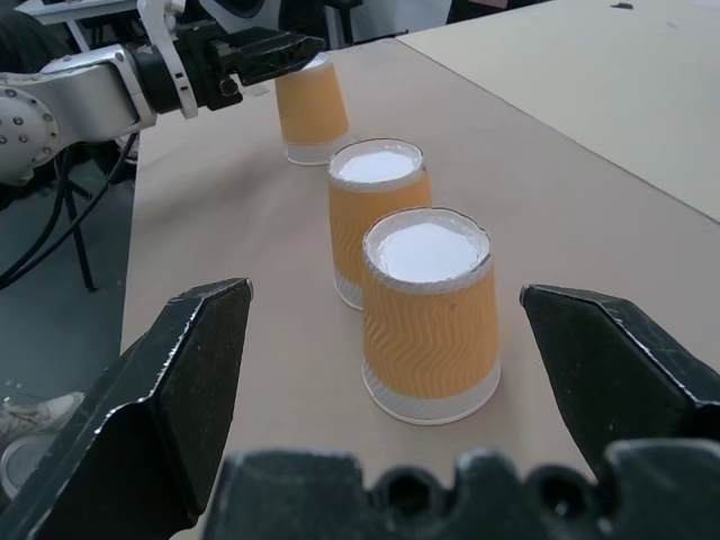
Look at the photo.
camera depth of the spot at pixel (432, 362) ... 18 cm
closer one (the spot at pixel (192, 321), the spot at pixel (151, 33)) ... the spot at pixel (192, 321)
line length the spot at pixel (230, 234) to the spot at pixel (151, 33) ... 15 cm
